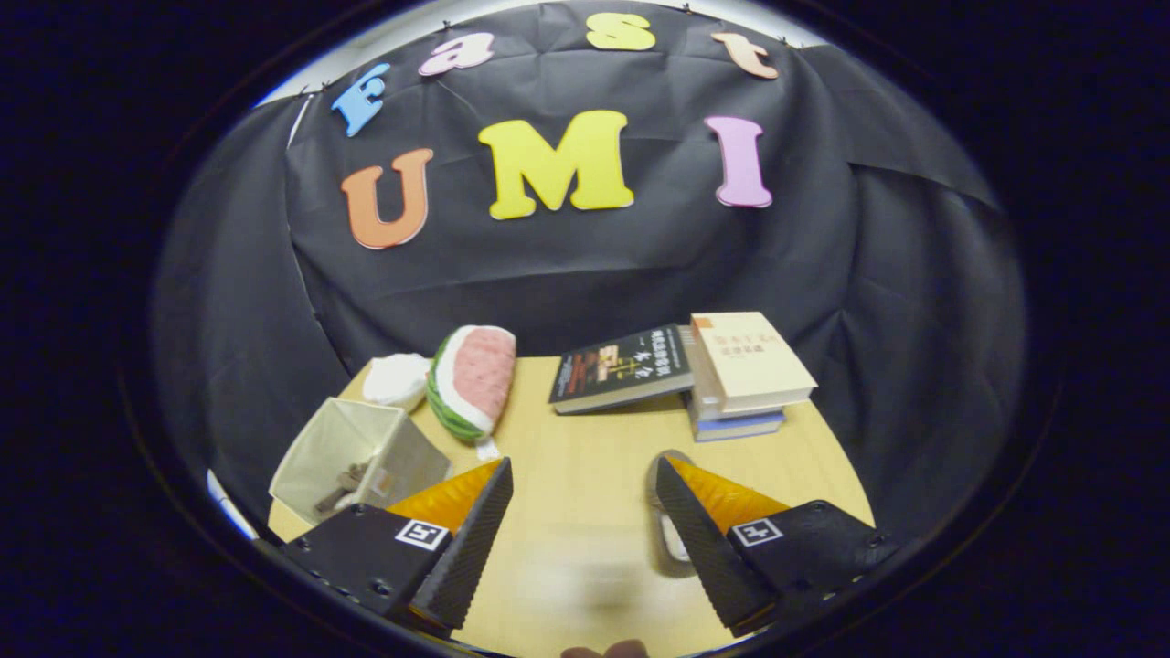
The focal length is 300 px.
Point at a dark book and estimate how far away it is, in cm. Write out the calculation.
Position in the image: (632, 368)
Edge pixels: (553, 388), (684, 355)
Apparent size = sqrt((684 - 553)^2 + (388 - 355)^2) = 135 px
True size: about 25.9 cm
Distance from the camera = focal length * true size / apparent size = 300 * 25.9 / 135 = 57.6 cm
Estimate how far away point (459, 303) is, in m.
0.76
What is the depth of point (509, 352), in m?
0.64
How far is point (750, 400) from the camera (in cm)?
39.1
